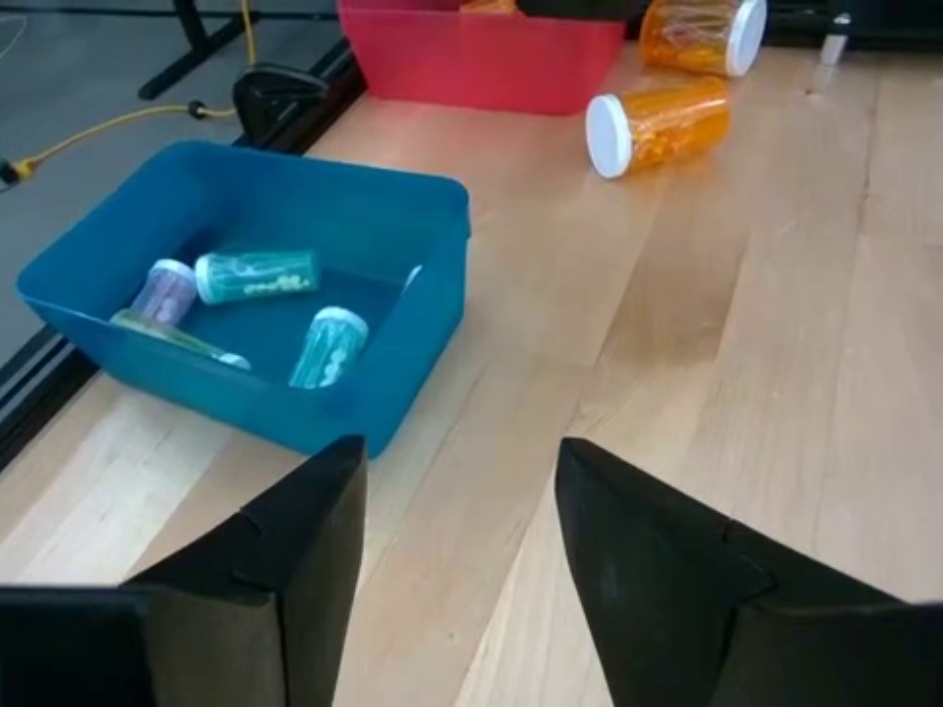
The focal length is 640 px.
[request] What does the arm have to do, in the gripper's frame, to bring its fingertips to the orange bottle near [657, 126]?
[reply] right by 0.127 m; up by 0.057 m; forward by 0.277 m
[request] the move, not forward, that aims the claw at the red bin near [499, 61]?
[reply] right by 0.049 m; up by 0.097 m
[request] What direction, left or right, puts the gripper in line with the blue bin near [215, 197]?
[reply] left
[request] Ignoring left-right and up-down, how far ahead of the fingers along the tool axis is the blue bin near [215, 197]?
[reply] 0.277 m
[request] fingertips to the red bin near [499, 61], forward component along the approach axis only?
[reply] 0.354 m
